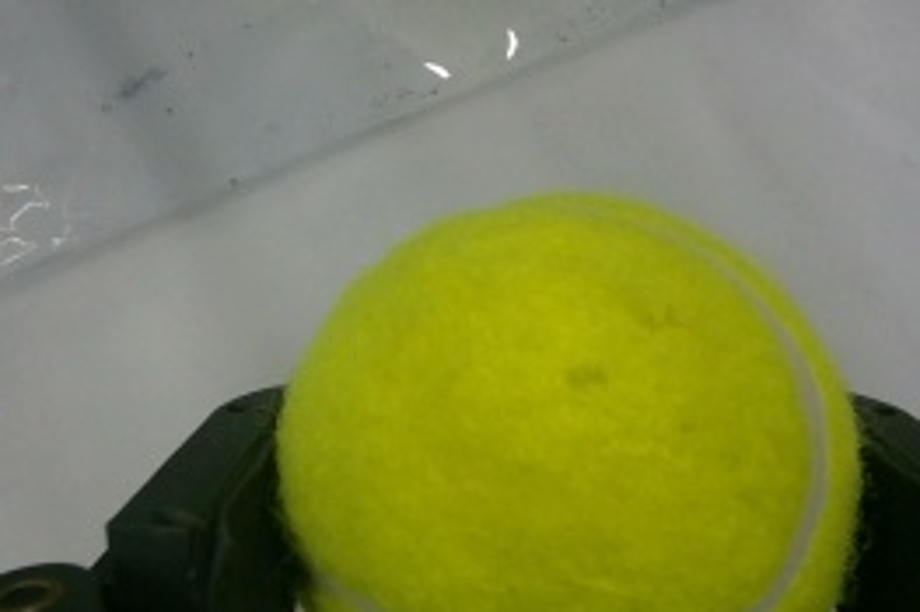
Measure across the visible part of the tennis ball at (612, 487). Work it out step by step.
Real size ≈ 6.0 cm
Endpoints: (281, 487), (858, 487)
Apparent size = 858 - 281 = 577 px
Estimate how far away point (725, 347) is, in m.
0.076
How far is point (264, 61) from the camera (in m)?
0.169
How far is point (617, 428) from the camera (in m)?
0.071
